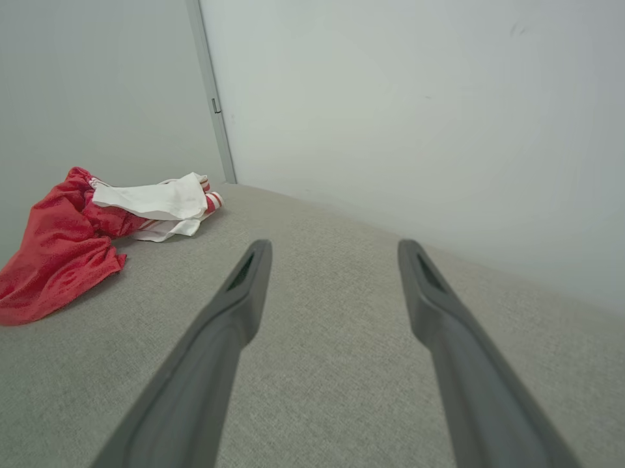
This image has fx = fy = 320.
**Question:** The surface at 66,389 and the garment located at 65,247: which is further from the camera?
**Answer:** The garment located at 65,247

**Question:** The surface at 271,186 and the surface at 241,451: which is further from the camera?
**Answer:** The surface at 271,186

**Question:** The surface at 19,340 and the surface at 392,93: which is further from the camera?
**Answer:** The surface at 392,93

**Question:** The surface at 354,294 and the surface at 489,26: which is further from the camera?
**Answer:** The surface at 489,26

